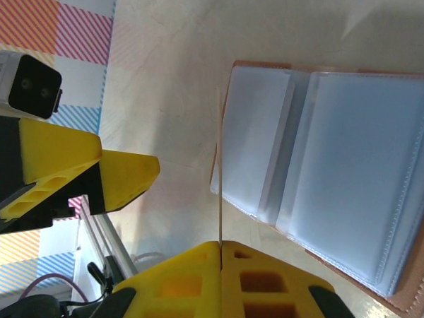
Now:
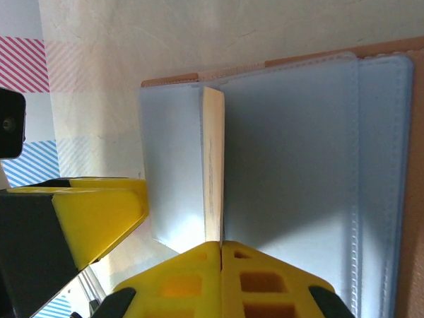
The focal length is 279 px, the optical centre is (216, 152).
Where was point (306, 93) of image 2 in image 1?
[376, 97]
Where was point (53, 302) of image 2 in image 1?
[58, 255]
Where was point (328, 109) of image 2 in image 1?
[390, 109]
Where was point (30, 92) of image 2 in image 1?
[87, 61]
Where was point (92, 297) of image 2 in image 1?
[106, 253]
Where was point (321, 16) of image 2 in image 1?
[395, 49]
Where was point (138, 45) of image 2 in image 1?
[228, 41]
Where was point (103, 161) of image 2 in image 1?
[158, 131]
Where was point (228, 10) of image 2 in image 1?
[322, 31]
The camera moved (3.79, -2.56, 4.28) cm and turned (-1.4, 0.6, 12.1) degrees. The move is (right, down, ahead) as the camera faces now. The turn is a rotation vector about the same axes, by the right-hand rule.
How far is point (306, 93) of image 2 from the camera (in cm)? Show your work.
In image 1: (376, 97)
Lens distortion: small
Without the rotation = (376, 97) rotated by (1.4, -0.6, -12.1) degrees = (357, 58)
Parallax in x = 357 - 306 = 51 px
Pixels from centre = 357 - 216 = 141 px
Depth = (focal length * move right - pixels from centre * move ahead) / parallax = (279 * 3.79 - 141 * 4.28) / 51 = (1057.41 - 603.48) / 51 = 453.93 / 51 = 8.9 cm
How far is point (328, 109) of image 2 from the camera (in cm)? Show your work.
In image 1: (390, 109)
Lens distortion: small
Without the rotation = (390, 109) rotated by (1.4, -0.6, -12.1) degrees = (373, 67)
Parallax in x = 373 - 328 = 45 px
Pixels from centre = 373 - 216 = 157 px
Depth = (focal length * move right - pixels from centre * move ahead) / parallax = (279 * 3.79 - 157 * 4.28) / 45 = (1057.41 - 671.96) / 45 = 385.45 / 45 = 8.6 cm
